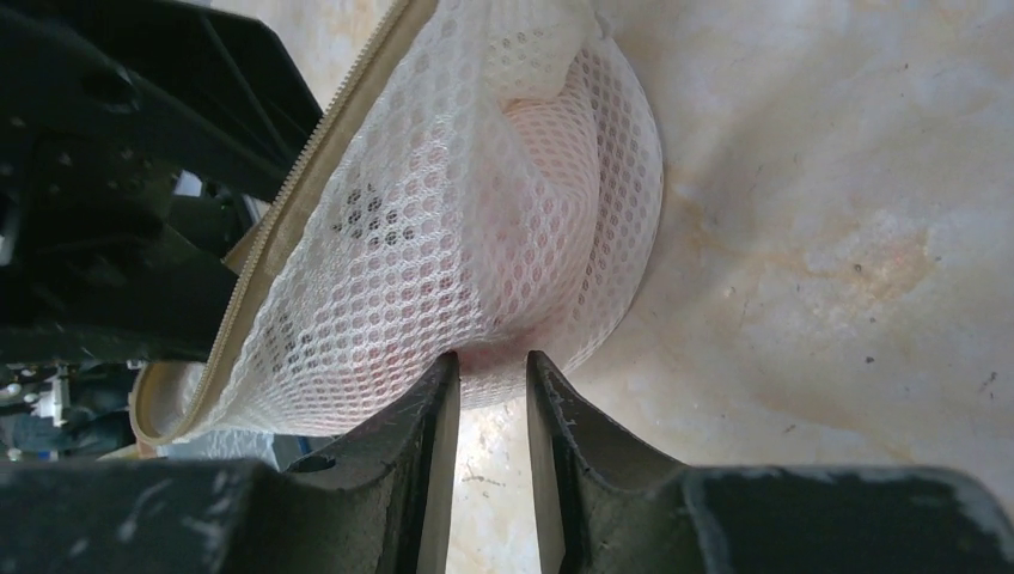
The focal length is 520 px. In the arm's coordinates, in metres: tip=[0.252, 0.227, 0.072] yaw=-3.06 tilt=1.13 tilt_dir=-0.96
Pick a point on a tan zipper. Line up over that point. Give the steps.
Tan zipper: pixel (255, 274)
Where the gripper would land: (501, 361)
Gap right in the picture: about -0.007 m
Gap up in the picture: about 0.023 m
Picture right, in the arm's axes = (cos(yaw), sin(yaw)) = (cos(-3.06), sin(-3.06)) = (-0.997, -0.082)
Picture up, in the arm's axes = (-sin(yaw), cos(yaw)) = (0.082, -0.997)
Move = gap right * picture right + gap up * picture up = -0.007 * (-0.997, -0.082) + 0.023 * (0.082, -0.997) = (0.009, -0.022) m
Target = tip + move = (0.252, 0.227) + (0.009, -0.022) = (0.261, 0.205) m
Length of the move = sqrt(0.009^2 + (-0.022)^2) = 0.024 m
Lined up before the move (within 0.02 m)? 0.024 >= 0.02, so no
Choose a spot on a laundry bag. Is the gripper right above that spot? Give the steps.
Laundry bag: pixel (456, 233)
Where the gripper would land: (501, 361)
Gap right in the picture: about 0.017 m, ignoring height (the point only appears left of the landing spot because of the viewpoint)
Gap up in the picture: about 0.033 m
Picture right, in the arm's axes = (cos(yaw), sin(yaw)) = (cos(-3.06), sin(-3.06)) = (-0.997, -0.082)
Picture up, in the arm's axes = (-sin(yaw), cos(yaw)) = (0.082, -0.997)
Move = gap right * picture right + gap up * picture up = 0.017 * (-0.997, -0.082) + 0.033 * (0.082, -0.997) = (-0.014, -0.034) m
Target = tip + move = (0.252, 0.227) + (-0.014, -0.034) = (0.238, 0.193) m
Length of the move = sqrt((-0.014)^2 + (-0.034)^2) = 0.037 m
Lined up (within 0.02 m)? 0.037 >= 0.02, so no
